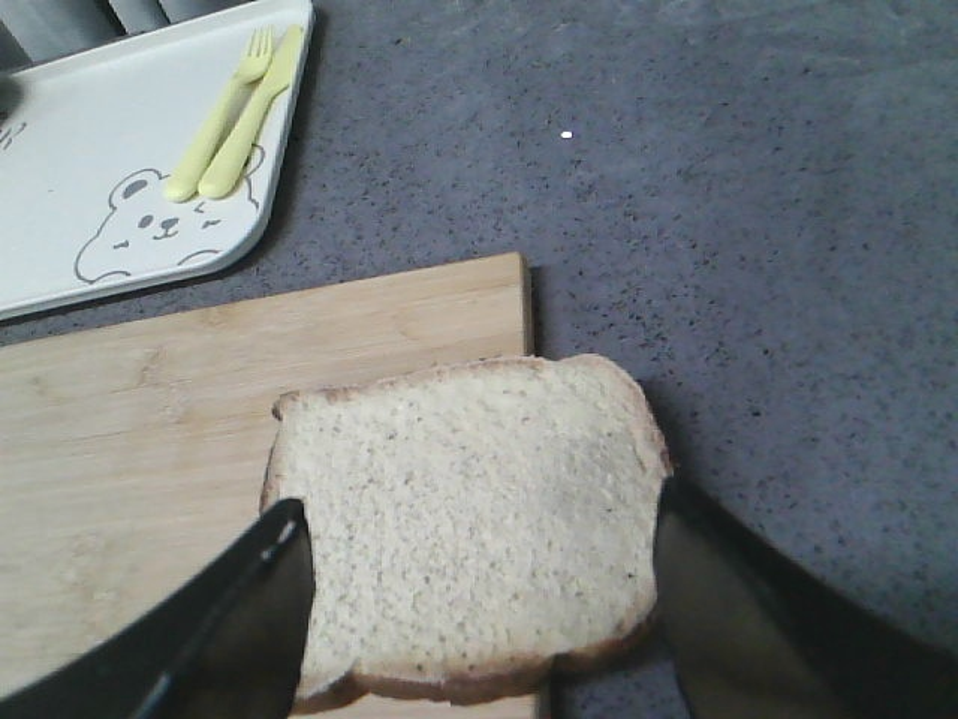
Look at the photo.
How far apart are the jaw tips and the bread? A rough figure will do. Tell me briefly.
roughly 12 centimeters
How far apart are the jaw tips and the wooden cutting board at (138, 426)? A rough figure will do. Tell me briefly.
roughly 25 centimeters
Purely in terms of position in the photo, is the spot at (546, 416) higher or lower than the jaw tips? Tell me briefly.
In the photo, the spot at (546, 416) appears higher than the jaw tips.
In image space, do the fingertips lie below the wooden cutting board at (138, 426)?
Yes.
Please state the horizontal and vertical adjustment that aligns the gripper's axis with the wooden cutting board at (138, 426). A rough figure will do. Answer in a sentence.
Shift 15 centimeters to the left and 7 centimeters down.
